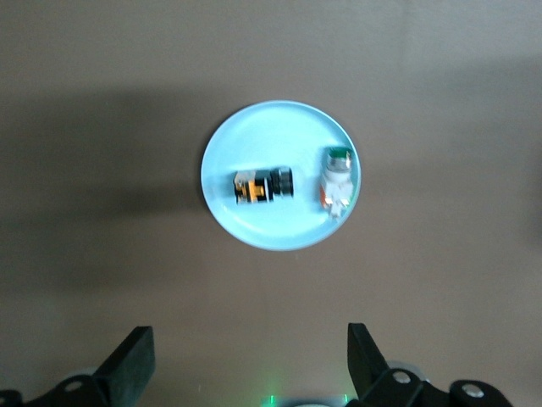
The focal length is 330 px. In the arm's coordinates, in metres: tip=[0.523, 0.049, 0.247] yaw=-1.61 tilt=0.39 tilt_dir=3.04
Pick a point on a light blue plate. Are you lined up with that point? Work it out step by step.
Light blue plate: at (275, 133)
Spot straight below the gripper: (269, 162)
Offset right in the picture ≈ 0.007 m
Offset up in the picture ≈ 0.034 m
Picture right, in the arm's axes = (cos(yaw), sin(yaw)) = (cos(-1.61), sin(-1.61)) = (-0.039, -0.999)
Picture up, in the arm's axes = (-sin(yaw), cos(yaw)) = (0.999, -0.039)
Move = offset right × picture right + offset up × picture up = 0.007 × (-0.039, -0.999) + 0.034 × (0.999, -0.039) = (0.034, -0.008) m
Goal = tip + move = (0.523, 0.049) + (0.034, -0.008) = (0.557, 0.041) m
Distance to move = √(0.034² + (-0.008)²) = 0.035 m
Lined up (within 0.02 m)? 0.035 ≥ 0.02, so no
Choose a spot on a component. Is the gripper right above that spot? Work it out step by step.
Component: at (257, 186)
Spot straight below the gripper: (269, 162)
Offset right in the picture ≈ -0.013 m
Offset up in the picture ≈ -0.017 m
Picture right, in the arm's axes = (cos(yaw), sin(yaw)) = (cos(-1.61), sin(-1.61)) = (-0.039, -0.999)
Picture up, in the arm's axes = (-sin(yaw), cos(yaw)) = (0.999, -0.039)
Move = offset right × picture right + offset up × picture up = -0.013 × (-0.039, -0.999) + (-0.017) × (0.999, -0.039) = (-0.016, 0.014) m
Goal = tip + move = (0.523, 0.049) + (-0.016, 0.014) = (0.507, 0.063) m
Distance to move = √((-0.016)² + 0.014²) = 0.021 m
Lined up (within 0.02 m)? 0.021 ≥ 0.02, so no
